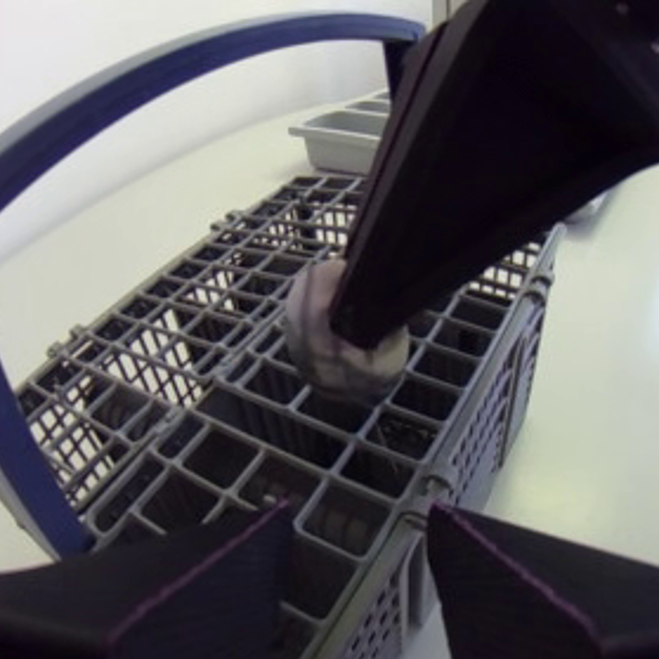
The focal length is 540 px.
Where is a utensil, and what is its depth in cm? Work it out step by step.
Position in the image: (353, 355)
Edge pixels: (291, 285), (388, 388)
Apparent size = √((388 − 291)² + (388 − 285)²) = 141 px
Actual size ≈ 3.9 cm
Distance from the camera = focal length × actual size ÷ apparent size = 540 × 3.9 ÷ 141 = 14.9 cm
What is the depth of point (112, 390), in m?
0.171
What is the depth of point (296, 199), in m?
0.257
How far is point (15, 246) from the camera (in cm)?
55.7
